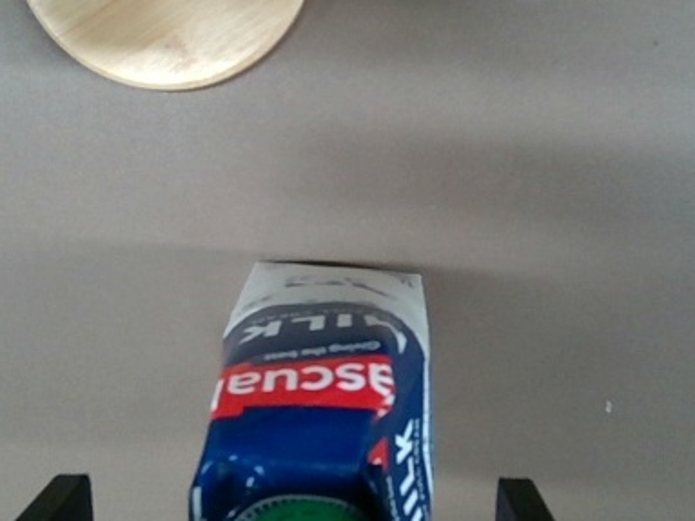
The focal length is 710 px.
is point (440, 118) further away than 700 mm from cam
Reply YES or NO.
NO
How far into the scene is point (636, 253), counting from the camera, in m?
0.311 m
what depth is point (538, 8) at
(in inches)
11.4 in
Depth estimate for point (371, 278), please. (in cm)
30.1 cm
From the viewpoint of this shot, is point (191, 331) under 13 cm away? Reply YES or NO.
NO
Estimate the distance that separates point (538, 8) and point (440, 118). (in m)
0.060 m
